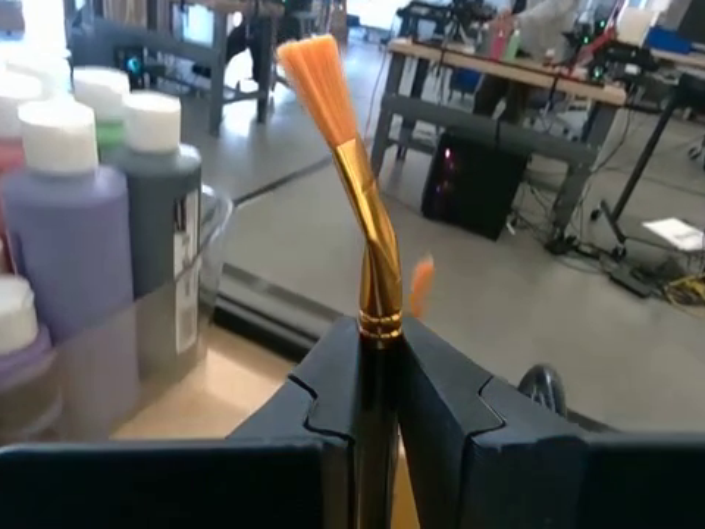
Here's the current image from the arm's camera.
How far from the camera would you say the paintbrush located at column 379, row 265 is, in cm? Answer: 8.8 cm.
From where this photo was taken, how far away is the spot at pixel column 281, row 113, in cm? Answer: 389.7 cm.
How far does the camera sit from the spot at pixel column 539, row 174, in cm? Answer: 276.7 cm.
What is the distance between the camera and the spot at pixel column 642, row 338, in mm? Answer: 2074 mm.
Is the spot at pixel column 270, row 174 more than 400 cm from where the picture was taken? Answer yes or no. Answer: No.
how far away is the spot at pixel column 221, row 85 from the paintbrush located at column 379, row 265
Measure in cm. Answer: 335.9 cm.
